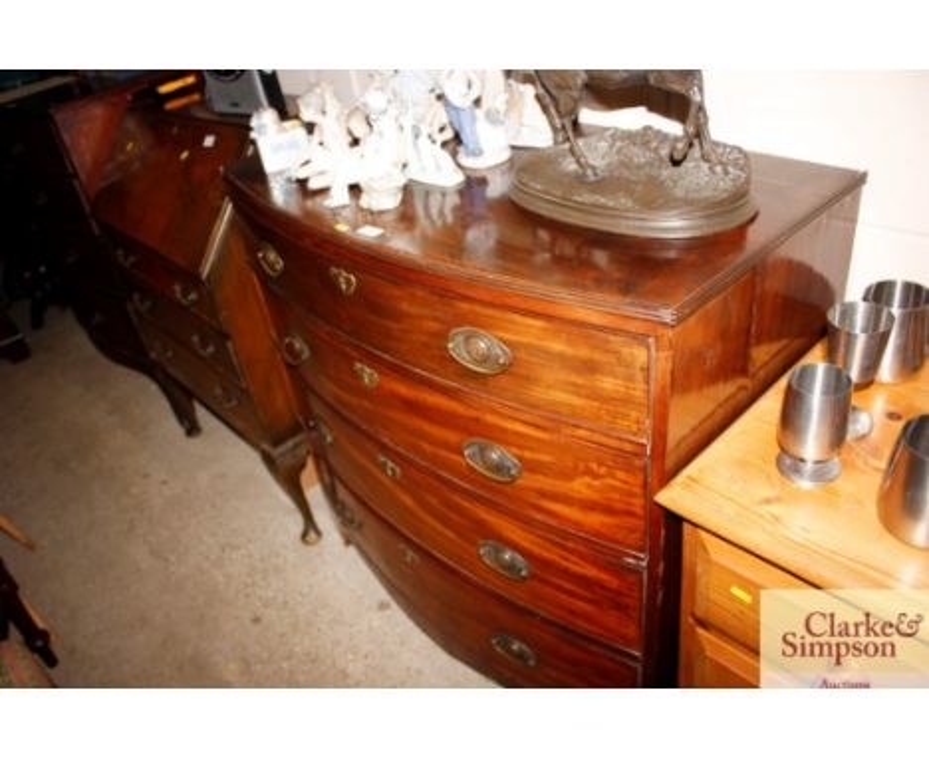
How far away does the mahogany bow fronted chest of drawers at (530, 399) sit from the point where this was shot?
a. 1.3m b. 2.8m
a
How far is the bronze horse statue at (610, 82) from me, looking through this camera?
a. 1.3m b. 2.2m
a
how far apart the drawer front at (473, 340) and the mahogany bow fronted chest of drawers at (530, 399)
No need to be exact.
0.1m
